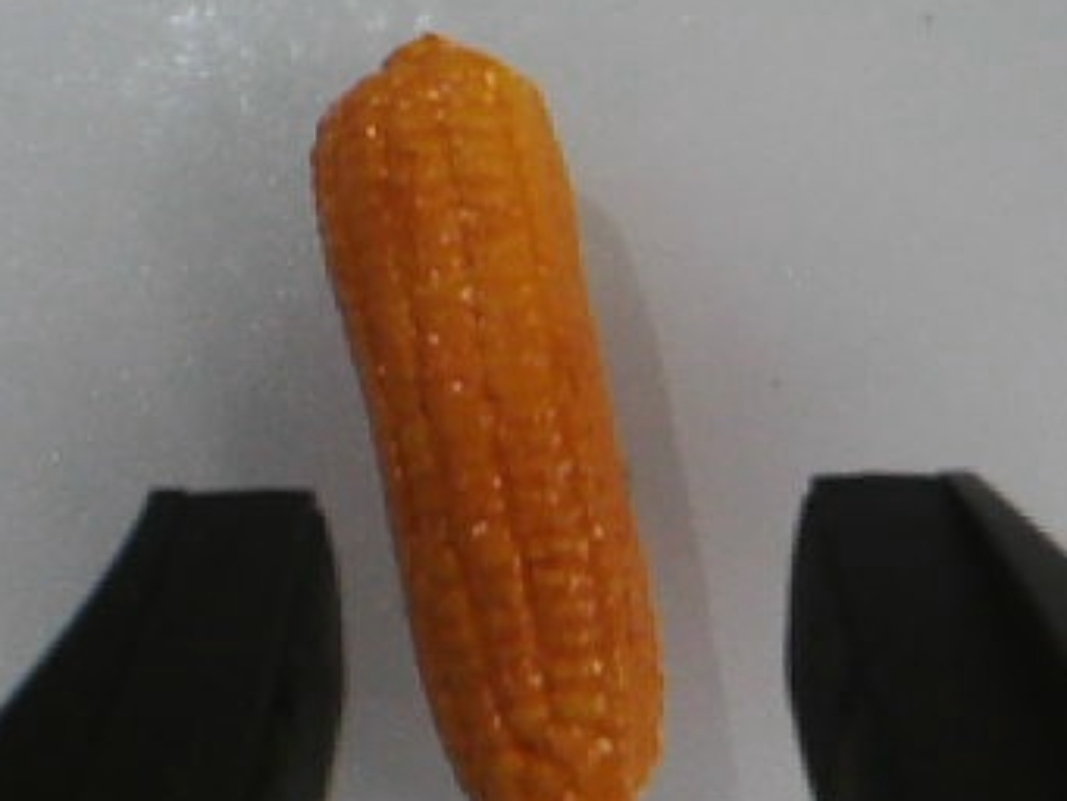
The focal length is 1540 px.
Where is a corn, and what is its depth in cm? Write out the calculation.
Pixel: (492, 439)
Endpoints: (387, 490), (619, 437)
Size in the image = sqrt((619 - 387)^2 + (490 - 437)^2) = 238 px
True size ≈ 3.9 cm
Depth = focal length * true size / size in the image = 1540 * 3.9 / 238 = 25.2 cm
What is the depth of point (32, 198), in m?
0.307
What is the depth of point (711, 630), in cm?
27.3
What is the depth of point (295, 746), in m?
0.096
